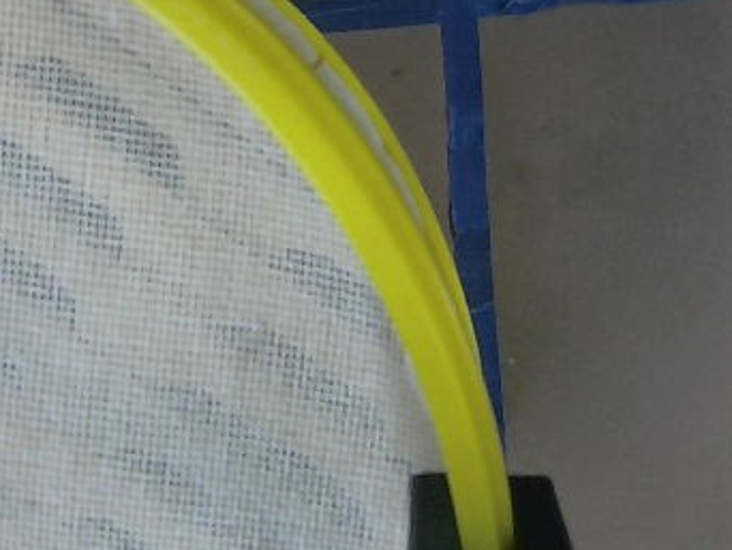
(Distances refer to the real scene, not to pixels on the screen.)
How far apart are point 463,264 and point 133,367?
0.114 m

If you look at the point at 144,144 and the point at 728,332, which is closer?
the point at 144,144

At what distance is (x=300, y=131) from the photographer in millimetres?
134

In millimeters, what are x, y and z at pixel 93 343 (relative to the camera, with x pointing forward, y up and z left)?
(187, -12, 50)

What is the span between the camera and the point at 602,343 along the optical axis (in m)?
0.278

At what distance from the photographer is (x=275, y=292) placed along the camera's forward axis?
171mm

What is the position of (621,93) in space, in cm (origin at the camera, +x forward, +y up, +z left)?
(26.1, 4.9, -6.9)

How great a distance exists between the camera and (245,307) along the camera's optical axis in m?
0.173

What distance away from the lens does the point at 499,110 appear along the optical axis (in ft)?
0.867

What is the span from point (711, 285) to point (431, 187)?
82mm

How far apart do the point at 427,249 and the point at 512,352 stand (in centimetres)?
14.5

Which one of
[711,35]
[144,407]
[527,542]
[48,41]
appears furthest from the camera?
[711,35]

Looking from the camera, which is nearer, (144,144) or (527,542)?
(527,542)

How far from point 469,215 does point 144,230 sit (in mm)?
118

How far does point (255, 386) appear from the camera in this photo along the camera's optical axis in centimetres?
17.7

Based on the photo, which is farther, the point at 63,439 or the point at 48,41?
the point at 63,439

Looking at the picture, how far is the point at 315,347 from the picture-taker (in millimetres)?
171

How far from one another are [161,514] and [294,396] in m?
0.039

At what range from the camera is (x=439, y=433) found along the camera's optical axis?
0.143 metres

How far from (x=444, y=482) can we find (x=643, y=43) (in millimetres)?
150

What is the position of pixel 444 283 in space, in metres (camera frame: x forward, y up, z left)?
(0.144, -0.001, -0.011)

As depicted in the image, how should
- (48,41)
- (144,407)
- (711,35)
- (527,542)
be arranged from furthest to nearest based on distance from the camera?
1. (711,35)
2. (144,407)
3. (48,41)
4. (527,542)

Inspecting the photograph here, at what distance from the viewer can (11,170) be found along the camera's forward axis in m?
0.178
